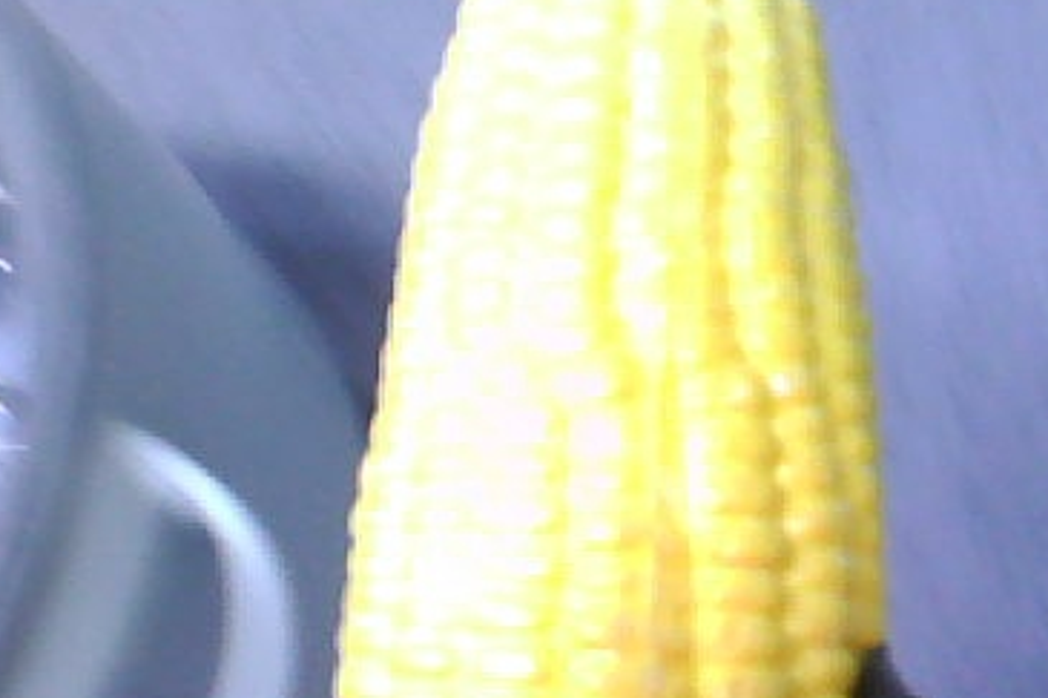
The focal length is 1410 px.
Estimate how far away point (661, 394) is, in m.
0.096
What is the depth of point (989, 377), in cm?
31.3
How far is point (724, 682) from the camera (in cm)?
9.2
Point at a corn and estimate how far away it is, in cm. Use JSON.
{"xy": [615, 601], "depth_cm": 9.1}
